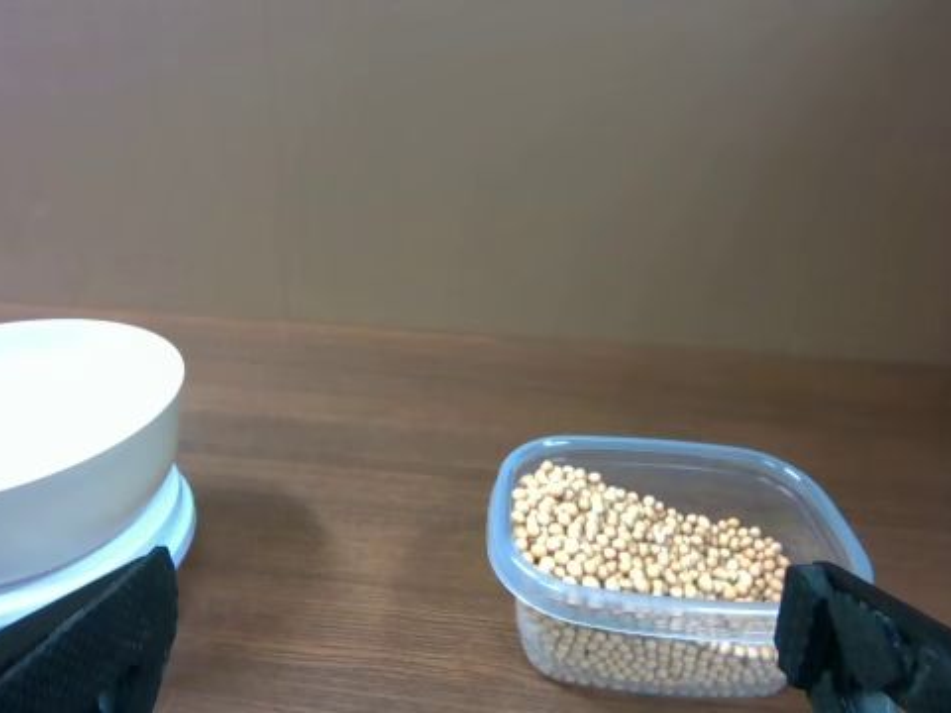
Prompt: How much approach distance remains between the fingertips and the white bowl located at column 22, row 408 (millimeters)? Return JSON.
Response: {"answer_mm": 242}

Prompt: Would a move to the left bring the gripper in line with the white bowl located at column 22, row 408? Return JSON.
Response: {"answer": true}

